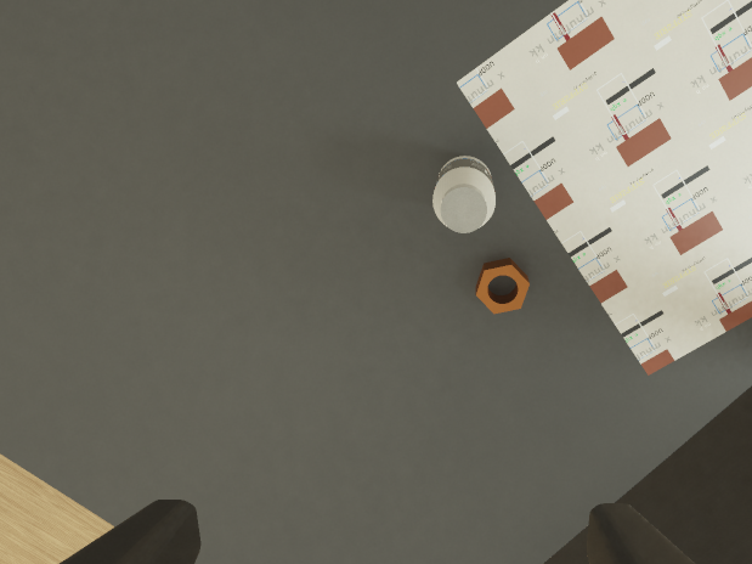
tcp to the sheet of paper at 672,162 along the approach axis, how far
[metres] Around 0.396 m forward.
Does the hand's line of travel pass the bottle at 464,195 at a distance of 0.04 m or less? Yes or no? yes
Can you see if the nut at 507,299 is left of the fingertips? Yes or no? no
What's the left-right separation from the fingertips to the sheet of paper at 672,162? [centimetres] I'd say 18.4 cm to the right.
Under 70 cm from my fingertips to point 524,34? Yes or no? yes
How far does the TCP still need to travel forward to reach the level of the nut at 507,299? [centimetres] Something like 39.0 cm.
